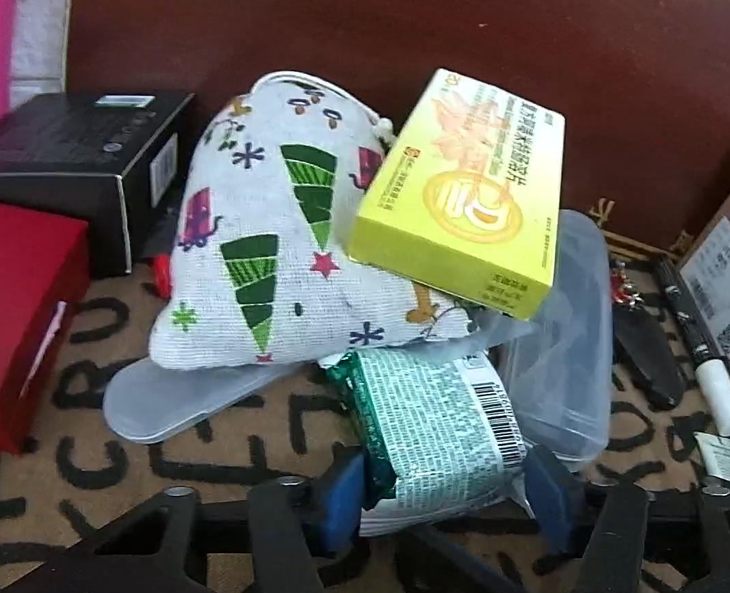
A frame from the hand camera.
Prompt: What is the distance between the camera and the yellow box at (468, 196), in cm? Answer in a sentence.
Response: The camera is separated from the yellow box at (468, 196) by 17.3 centimeters.

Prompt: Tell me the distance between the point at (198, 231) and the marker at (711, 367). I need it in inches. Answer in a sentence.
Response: The marker at (711, 367) lies at a distance from the point at (198, 231) of about 10.2 inches.

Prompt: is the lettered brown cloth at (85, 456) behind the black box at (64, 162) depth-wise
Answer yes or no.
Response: No

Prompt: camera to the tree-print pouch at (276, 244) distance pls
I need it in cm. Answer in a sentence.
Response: From the lens, the tree-print pouch at (276, 244) is about 16.6 centimeters away.

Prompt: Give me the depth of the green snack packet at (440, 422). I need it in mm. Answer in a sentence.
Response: The distance from the camera to the green snack packet at (440, 422) is 156 millimeters.

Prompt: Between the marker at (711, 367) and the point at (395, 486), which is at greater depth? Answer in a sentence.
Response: Seen from the camera, of the marker at (711, 367) and the point at (395, 486) the further one is the marker at (711, 367).

